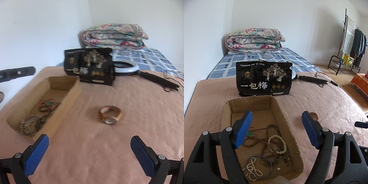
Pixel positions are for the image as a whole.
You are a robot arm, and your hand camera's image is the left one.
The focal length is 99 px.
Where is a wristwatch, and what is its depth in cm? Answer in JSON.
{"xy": [110, 114], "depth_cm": 27.4}
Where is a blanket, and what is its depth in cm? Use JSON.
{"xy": [104, 163], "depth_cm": 18.4}
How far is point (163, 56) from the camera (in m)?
0.780
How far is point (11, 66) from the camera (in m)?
0.415
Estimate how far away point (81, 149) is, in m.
0.216
